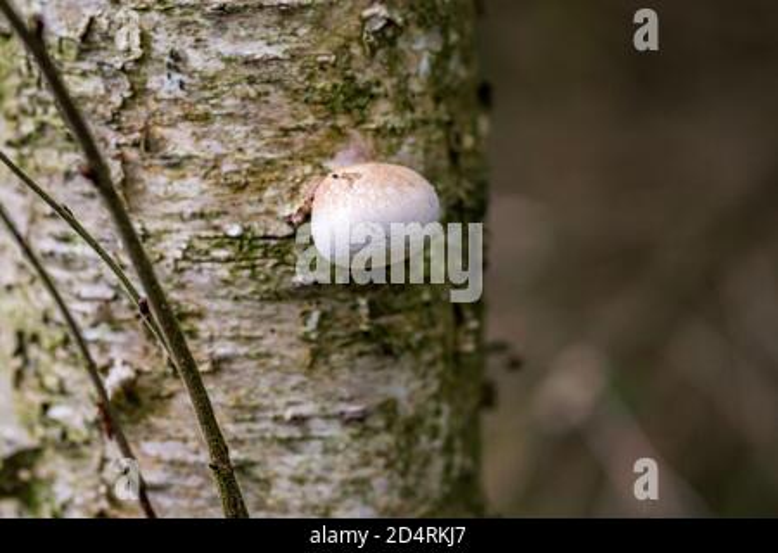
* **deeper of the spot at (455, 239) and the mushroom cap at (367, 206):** spot at (455, 239)
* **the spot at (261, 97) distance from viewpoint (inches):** 26
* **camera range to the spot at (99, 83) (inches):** 27
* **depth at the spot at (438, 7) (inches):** 28
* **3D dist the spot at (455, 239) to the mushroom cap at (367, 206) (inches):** 4
